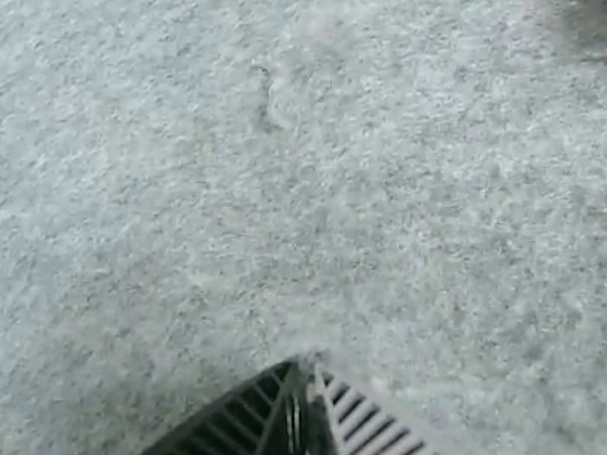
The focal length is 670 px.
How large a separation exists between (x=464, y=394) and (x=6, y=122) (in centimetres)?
25.6

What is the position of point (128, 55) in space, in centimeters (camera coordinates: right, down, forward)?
(-8.5, -8.3, 33.6)

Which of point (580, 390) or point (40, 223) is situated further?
point (40, 223)

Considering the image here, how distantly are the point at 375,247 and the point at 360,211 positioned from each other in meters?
0.02

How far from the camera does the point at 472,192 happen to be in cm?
22.7

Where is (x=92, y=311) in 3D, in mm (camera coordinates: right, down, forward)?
(-76, 30, 245)

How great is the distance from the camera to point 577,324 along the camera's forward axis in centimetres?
18.8

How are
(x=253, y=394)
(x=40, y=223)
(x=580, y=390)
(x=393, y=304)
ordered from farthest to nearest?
(x=40, y=223) > (x=393, y=304) > (x=580, y=390) > (x=253, y=394)

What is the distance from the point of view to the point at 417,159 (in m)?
0.24

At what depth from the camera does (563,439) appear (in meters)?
0.17

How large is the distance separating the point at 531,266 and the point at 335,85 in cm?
11.8

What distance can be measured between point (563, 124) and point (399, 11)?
9.8 cm

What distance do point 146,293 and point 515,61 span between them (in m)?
0.16

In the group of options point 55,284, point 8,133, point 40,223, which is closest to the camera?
point 55,284

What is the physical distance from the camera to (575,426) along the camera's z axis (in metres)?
0.17

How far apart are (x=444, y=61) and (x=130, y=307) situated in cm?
15.3

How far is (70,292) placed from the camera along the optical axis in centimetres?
25.4

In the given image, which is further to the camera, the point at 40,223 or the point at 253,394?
the point at 40,223

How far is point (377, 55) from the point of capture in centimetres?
28.3

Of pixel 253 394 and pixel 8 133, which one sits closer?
pixel 253 394

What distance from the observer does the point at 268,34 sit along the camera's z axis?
31.3 cm

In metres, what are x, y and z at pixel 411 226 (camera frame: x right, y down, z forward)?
(0.036, 0.000, 0.226)

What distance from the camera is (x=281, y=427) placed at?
0.12 metres
